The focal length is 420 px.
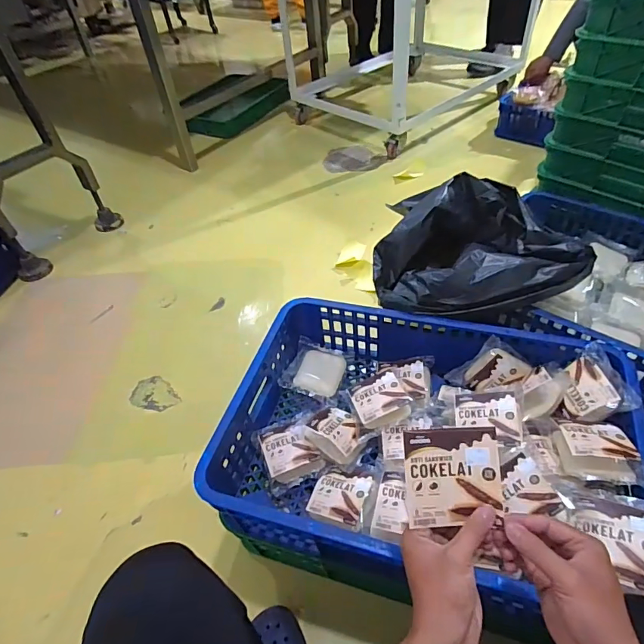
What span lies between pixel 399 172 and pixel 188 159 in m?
0.877

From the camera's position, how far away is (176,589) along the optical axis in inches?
17.04

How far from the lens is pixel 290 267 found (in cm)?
135.9

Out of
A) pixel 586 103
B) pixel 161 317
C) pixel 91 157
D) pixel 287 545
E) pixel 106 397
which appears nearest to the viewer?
pixel 287 545

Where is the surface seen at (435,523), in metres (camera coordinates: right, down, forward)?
(0.108, 0.191, 0.394)

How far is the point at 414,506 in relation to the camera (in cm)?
39.6

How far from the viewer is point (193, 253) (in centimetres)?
144.1

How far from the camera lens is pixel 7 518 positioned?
2.886 ft

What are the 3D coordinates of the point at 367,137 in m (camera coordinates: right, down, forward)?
(0.208, -0.830, 1.921)

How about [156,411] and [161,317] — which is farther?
[161,317]

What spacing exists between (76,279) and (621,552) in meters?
1.488

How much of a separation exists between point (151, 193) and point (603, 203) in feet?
5.291

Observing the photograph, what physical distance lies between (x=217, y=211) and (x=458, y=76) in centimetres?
170.7

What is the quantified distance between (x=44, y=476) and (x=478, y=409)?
904 millimetres

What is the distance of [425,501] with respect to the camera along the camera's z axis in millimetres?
397

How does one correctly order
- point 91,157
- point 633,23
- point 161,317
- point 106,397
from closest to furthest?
point 633,23, point 106,397, point 161,317, point 91,157

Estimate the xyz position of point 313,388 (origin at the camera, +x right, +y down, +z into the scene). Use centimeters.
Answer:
(-1.6, 13.1, 82.7)

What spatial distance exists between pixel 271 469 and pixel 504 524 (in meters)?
0.409

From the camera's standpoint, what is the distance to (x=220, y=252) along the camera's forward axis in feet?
4.706

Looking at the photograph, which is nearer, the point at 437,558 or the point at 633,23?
the point at 437,558

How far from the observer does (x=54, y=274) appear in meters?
1.408

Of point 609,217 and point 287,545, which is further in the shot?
point 609,217

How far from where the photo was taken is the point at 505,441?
0.607m
